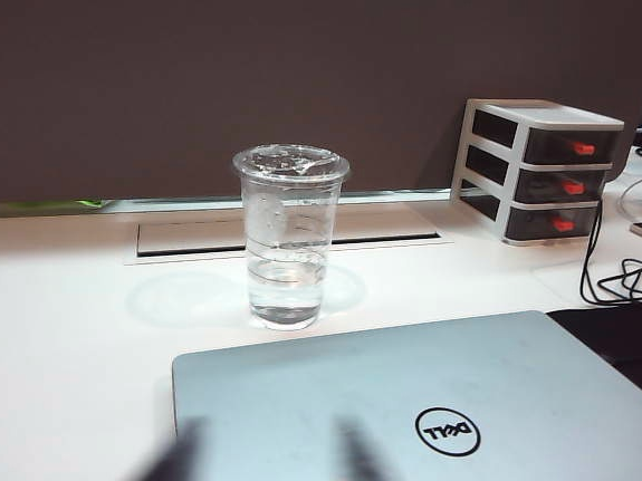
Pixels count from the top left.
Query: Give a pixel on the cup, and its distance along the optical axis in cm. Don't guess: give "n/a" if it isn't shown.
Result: (x=290, y=237), 40.1 cm
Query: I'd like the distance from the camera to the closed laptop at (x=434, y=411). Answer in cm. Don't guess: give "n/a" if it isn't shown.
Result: 33.5 cm
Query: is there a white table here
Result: Yes
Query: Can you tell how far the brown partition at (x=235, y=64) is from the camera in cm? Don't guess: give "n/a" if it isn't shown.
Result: 61.2 cm
